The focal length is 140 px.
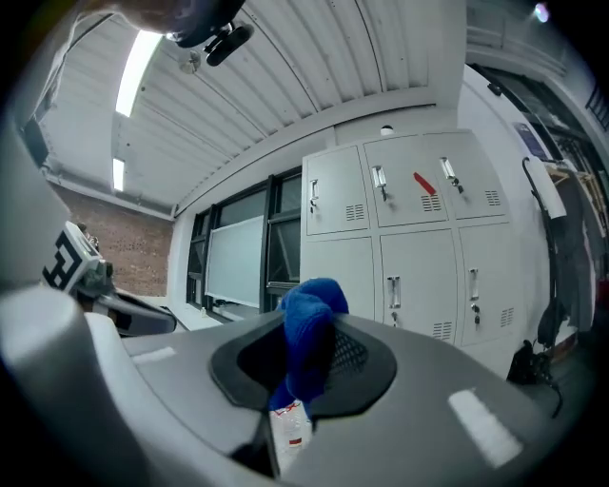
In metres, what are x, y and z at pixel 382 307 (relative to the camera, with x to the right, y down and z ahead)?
(0.246, 0.227, 0.423)

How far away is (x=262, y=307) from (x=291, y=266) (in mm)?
572

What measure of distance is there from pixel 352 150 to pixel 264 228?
137.3cm

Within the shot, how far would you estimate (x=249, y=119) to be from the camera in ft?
4.279

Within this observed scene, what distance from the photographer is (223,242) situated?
2306 millimetres

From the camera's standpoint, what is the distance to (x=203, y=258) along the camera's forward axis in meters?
2.350

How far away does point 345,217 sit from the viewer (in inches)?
21.53

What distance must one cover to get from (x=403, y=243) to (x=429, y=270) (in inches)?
4.87

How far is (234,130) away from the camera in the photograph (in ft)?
4.661

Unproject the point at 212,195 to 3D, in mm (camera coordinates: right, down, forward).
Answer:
(-1832, -855, 2376)

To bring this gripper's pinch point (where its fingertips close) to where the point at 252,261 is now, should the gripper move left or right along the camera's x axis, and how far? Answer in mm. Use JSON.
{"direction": "left", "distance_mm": 761}

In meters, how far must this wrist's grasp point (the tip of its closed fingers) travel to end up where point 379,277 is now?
0.429

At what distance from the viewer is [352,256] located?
50.5 cm

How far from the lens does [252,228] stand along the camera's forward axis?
6.609ft

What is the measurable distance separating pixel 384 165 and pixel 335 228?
341mm

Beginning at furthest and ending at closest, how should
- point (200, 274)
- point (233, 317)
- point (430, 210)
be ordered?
point (200, 274), point (233, 317), point (430, 210)

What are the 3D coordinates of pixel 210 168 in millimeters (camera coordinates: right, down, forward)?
(-1678, -1226, 2031)

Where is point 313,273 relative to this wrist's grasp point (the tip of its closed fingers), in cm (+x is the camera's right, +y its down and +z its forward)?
(2.7, 7.9, 45.2)

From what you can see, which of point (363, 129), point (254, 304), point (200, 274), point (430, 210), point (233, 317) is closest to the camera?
point (430, 210)

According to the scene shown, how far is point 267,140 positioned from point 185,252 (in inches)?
116.42

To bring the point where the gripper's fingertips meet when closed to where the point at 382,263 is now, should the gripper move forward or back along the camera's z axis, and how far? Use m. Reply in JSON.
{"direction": "forward", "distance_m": 0.350}

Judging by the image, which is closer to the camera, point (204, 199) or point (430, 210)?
point (430, 210)

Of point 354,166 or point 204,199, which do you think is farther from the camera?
point 204,199

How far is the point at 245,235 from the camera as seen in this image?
205.3 cm

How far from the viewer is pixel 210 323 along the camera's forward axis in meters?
1.867

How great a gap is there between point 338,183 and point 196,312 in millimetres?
3163
